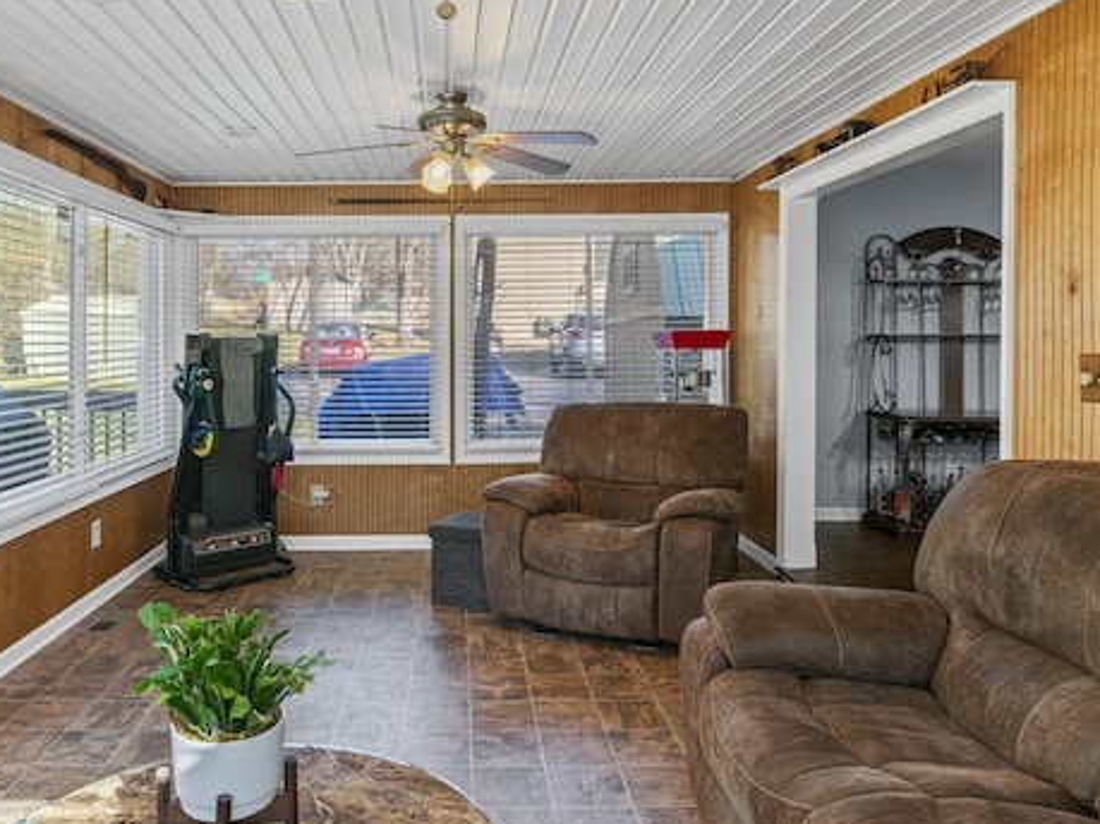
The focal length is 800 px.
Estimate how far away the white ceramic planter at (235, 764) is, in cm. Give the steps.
Edge pixels: (170, 770), (283, 770)
Real span ≈ 20.6 cm
Apparent span = 283 - 170 = 113 px
Distance from the camera = focal length × real span / apparent span = 800 × 20.6 / 113 = 145.8 cm
